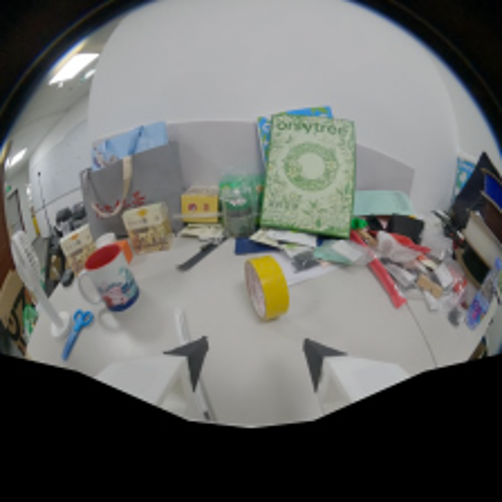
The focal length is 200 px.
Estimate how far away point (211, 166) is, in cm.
51.7
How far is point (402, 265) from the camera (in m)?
0.297
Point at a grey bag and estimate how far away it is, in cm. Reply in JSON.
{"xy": [153, 175], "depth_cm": 40.6}
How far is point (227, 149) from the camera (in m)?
0.490
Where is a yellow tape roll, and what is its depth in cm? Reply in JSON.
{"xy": [267, 285], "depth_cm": 22.2}
